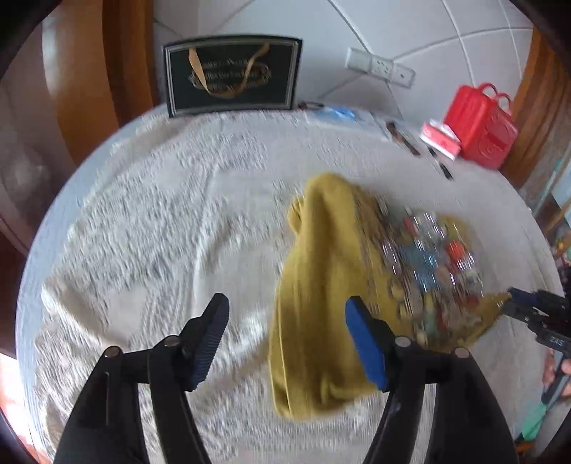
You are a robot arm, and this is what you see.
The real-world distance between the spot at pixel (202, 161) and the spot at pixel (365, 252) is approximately 25.7 cm.
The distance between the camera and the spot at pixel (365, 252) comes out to 20.0 cm.
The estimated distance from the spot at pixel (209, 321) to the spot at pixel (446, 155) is 64.0 cm.
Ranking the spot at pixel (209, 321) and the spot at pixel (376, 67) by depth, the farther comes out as the spot at pixel (376, 67).
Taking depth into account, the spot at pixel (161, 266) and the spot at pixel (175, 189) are 11.3 cm apart.
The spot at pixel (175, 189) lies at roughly 25.9 cm from the camera.
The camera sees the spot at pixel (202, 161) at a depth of 29.7 cm.
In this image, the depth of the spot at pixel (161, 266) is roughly 19.8 cm.
